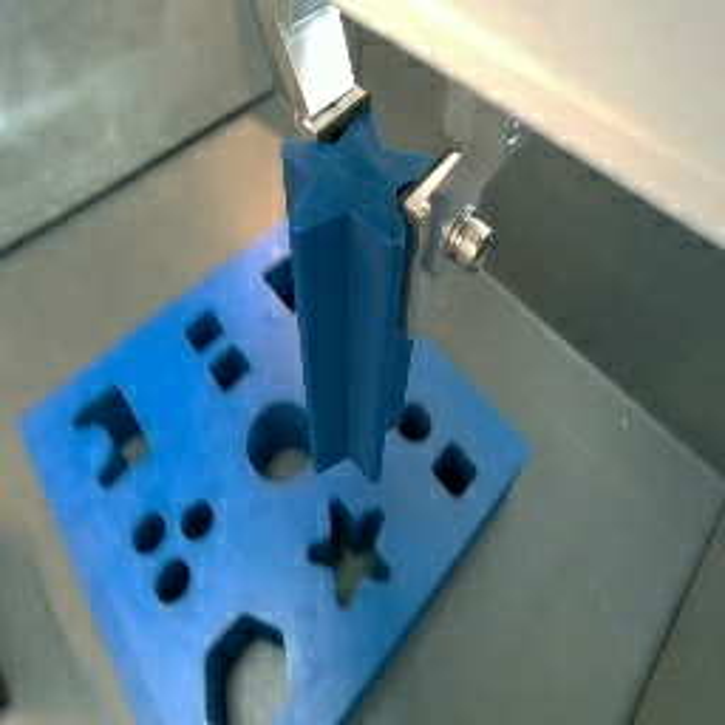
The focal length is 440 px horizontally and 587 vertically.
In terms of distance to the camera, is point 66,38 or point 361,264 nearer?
point 361,264

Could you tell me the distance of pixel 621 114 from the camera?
63mm

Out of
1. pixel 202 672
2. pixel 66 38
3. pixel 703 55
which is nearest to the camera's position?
pixel 703 55

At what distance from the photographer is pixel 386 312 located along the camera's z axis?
0.389ft

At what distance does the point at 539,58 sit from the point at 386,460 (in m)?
0.215

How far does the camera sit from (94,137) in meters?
0.445

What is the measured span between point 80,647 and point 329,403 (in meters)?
0.226

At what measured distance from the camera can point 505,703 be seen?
10.00 inches

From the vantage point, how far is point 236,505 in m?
0.253

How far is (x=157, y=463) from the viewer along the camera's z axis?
0.865 feet

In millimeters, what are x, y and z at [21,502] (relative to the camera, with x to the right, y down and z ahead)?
(-231, 73, 304)

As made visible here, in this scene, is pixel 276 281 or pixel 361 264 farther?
pixel 276 281

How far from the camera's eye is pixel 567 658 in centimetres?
26.5

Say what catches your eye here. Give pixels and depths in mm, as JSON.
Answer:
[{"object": "peg", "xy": [346, 329], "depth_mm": 133}]

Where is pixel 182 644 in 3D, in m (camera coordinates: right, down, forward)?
(-0.086, 0.106, 0.220)

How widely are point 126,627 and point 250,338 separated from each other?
0.148m

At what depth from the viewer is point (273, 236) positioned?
353 mm

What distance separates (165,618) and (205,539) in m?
0.034
